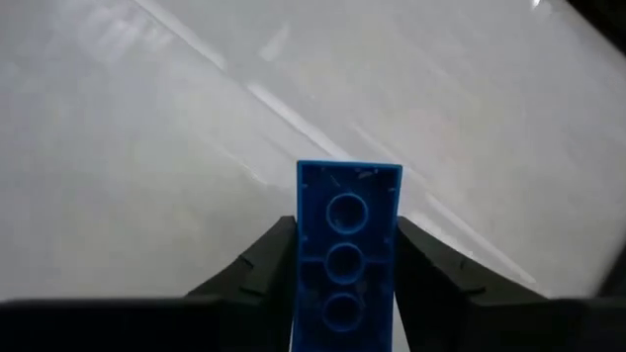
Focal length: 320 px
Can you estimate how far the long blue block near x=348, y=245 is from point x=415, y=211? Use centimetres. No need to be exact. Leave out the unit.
20
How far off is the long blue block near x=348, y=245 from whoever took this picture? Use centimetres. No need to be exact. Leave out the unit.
10
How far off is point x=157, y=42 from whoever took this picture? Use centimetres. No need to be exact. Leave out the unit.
26
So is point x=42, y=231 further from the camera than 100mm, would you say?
yes
